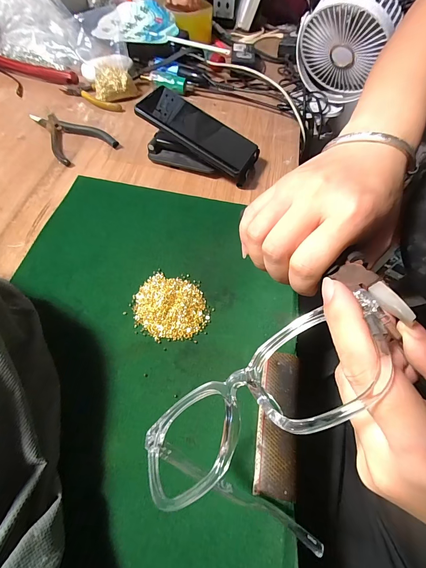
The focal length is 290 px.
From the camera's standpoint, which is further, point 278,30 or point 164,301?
point 278,30

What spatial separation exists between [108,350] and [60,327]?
72mm

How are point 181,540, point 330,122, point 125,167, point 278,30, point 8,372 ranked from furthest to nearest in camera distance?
point 278,30
point 330,122
point 125,167
point 181,540
point 8,372

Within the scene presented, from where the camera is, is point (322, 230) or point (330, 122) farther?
point (330, 122)

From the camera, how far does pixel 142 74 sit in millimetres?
520

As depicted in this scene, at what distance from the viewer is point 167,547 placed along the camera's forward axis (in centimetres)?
21.2

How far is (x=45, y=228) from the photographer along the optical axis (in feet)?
1.166

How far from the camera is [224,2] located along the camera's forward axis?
65.3cm

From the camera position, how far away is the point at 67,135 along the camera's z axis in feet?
1.483

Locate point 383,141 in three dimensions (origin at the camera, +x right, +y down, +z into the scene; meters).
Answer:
(0.102, -0.085, 0.171)

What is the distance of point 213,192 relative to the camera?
0.403 metres

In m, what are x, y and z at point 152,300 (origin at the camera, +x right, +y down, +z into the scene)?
(-0.063, 0.017, 0.303)

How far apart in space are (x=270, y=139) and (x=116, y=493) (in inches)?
19.65

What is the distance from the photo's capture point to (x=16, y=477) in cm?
18.5

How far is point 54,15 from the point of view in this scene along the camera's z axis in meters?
0.541

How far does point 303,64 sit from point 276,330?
0.484 m

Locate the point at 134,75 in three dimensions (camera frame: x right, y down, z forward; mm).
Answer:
(-142, -378, 521)

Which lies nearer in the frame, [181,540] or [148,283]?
[181,540]

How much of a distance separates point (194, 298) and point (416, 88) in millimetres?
242

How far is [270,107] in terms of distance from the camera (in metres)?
0.509

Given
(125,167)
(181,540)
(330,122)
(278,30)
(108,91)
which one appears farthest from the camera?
(278,30)

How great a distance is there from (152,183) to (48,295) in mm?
204

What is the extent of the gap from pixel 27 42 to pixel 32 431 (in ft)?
2.192
